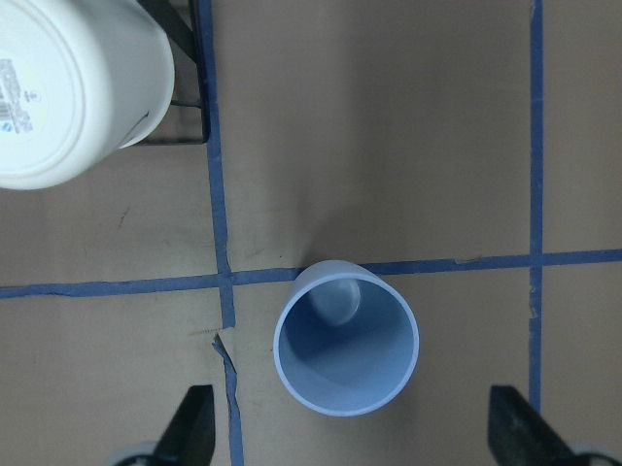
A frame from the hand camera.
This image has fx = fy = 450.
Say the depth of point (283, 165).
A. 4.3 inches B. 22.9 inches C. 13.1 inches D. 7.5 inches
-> C.
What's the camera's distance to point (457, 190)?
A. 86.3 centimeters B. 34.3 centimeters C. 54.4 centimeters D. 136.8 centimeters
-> B.
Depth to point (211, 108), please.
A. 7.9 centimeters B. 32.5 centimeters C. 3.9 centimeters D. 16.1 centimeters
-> B.
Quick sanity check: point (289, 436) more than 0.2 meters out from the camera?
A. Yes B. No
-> A.
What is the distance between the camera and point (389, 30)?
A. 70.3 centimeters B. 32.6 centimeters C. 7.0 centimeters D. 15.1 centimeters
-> B.
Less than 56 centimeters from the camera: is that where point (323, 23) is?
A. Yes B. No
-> A.
